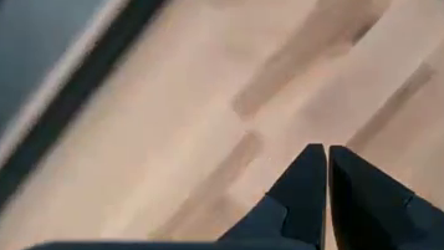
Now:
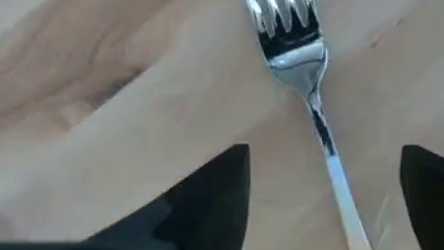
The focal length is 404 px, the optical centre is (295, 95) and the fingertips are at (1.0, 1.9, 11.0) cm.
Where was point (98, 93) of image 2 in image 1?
[356, 34]
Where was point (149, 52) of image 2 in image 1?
[381, 6]
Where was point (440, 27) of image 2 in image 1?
out of view
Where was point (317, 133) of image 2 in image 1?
out of view
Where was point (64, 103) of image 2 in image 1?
[339, 43]
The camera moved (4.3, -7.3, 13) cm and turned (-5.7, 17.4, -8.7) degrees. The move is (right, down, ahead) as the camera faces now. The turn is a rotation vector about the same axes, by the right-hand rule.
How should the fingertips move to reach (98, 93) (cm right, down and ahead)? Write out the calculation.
Match in image 1: (356, 34)
Lens distortion: small
Without the rotation = (356, 34) rotated by (5.7, -17.4, 8.7) degrees = (245, -7)
Shift in x = 245 - 98 = 147 px
Pixels from centre = 245 - 295 = -50 px
Depth = (focal length × move right - pixels from centre × move ahead) / shift = (404 × 4.3 - (-50) × 13) / 147 = (1737.2 - (-650)) / 147 = 2387.2 / 147 = 16.2 cm
Right of the camera = (x - centre x) × depth / focal length = (98 - 295) × 16.2 / 404 = -7.9 cm
Down from the camera = (y - centre y) × depth / focal length = (93 - 95) × 16.2 / 404 = -0.1 cm
Offset = (right, down, depth) - fingertips = (-7.9, -0.1, 16.2) - (1.0, 1.9, 11.0) = (-8.9, -2.0, 5.2) cm
If I closed now, would that point be between the fingertips? no
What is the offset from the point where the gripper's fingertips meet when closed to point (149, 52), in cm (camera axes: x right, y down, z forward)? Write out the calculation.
Match in image 1: (381, 6)
Lens distortion: small
Without the rotation = (381, 6) rotated by (5.7, -17.4, 8.7) degrees = (273, -30)
Shift in x = 273 - 149 = 124 px
Pixels from centre = 273 - 295 = -22 px
Depth = (focal length × move right - pixels from centre × move ahead) / shift = (404 × 4.3 - (-22) × 13) / 124 = (1737.2 - (-286)) / 124 = 2023.2 / 124 = 16.3 cm
Right of the camera = (x - centre x) × depth / focal length = (149 - 295) × 16.3 / 404 = -5.9 cm
Down from the camera = (y - centre y) × depth / focal length = (52 - 95) × 16.3 / 404 = -1.7 cm
Offset = (right, down, depth) - fingertips = (-5.9, -1.7, 16.3) - (1.0, 1.9, 11.0) = (-6.9, -3.6, 5.3) cm
If I closed now, would that point be between the fingertips? no
